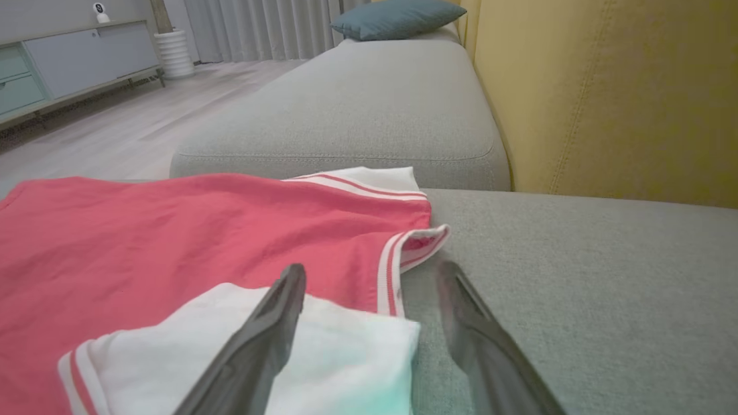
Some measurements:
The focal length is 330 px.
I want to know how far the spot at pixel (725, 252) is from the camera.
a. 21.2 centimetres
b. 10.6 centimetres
a

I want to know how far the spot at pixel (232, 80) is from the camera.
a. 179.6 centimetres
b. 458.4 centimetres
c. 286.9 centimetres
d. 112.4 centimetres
c

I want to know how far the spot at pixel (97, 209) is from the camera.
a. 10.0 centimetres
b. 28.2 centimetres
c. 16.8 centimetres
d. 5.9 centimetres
b

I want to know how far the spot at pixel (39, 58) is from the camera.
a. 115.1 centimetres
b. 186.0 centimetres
b

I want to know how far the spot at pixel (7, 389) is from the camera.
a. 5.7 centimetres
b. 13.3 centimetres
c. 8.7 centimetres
b

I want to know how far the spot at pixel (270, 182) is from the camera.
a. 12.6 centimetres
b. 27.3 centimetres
b

